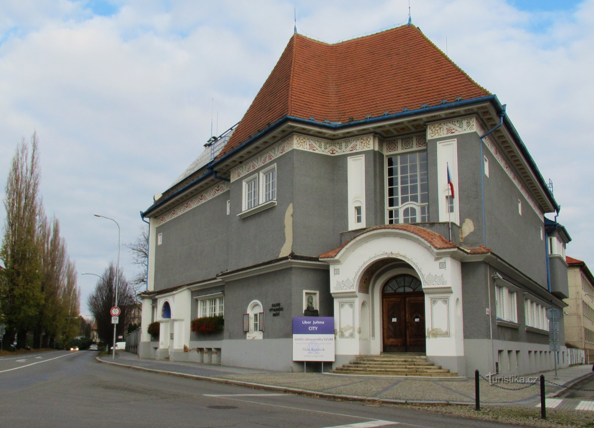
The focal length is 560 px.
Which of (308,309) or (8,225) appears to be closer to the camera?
(308,309)

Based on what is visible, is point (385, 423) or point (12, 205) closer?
point (385, 423)

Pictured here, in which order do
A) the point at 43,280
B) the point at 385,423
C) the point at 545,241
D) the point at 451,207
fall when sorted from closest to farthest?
the point at 385,423 → the point at 451,207 → the point at 545,241 → the point at 43,280

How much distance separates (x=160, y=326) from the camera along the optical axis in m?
30.2

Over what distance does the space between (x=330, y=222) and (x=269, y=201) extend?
2513mm

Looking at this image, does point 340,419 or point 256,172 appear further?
point 256,172

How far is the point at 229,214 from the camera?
27.0 metres

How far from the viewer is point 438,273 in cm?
1786

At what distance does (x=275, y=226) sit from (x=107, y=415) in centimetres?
1306

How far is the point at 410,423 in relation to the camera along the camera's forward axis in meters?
9.41

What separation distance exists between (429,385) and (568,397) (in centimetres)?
387

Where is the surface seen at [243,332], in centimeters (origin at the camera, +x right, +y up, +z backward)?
(-217, -483, -2291)

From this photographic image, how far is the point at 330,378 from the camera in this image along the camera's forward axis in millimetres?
16875

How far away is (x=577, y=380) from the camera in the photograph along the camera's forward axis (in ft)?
72.7

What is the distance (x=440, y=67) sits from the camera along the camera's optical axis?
21.4m

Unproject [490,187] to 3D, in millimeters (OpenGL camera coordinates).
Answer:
(7100, 967, -20719)

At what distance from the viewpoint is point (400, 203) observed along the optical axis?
70.3 ft

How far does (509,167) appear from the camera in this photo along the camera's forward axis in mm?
24641

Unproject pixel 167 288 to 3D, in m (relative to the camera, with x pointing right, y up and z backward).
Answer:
(-7.63, -4.37, -33.19)

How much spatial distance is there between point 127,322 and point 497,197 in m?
55.2

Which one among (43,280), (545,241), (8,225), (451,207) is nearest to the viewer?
(451,207)

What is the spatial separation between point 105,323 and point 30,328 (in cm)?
873

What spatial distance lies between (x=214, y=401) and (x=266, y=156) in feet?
42.8
